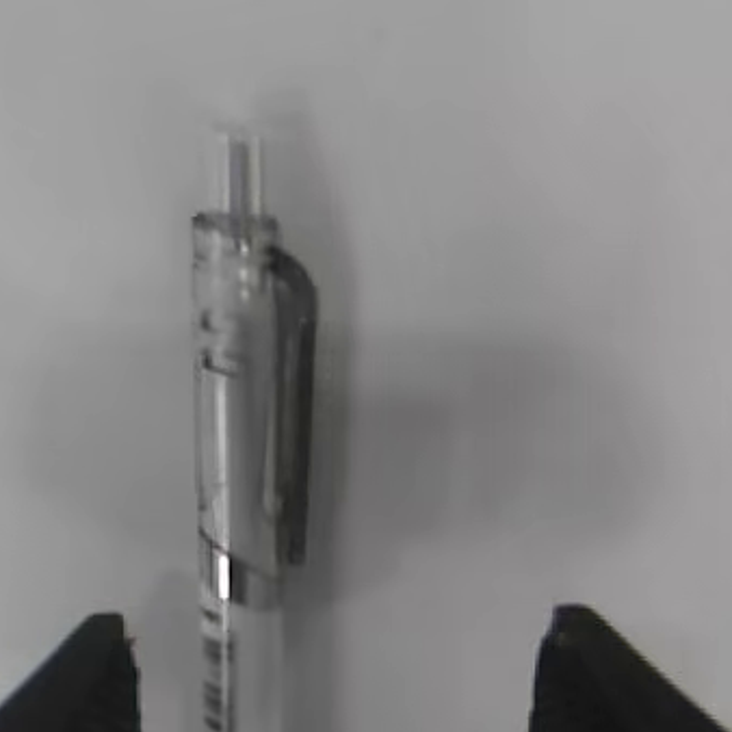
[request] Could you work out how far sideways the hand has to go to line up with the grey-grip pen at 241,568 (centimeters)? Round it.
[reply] 1cm left
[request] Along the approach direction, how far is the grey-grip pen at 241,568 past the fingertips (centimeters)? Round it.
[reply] 2cm
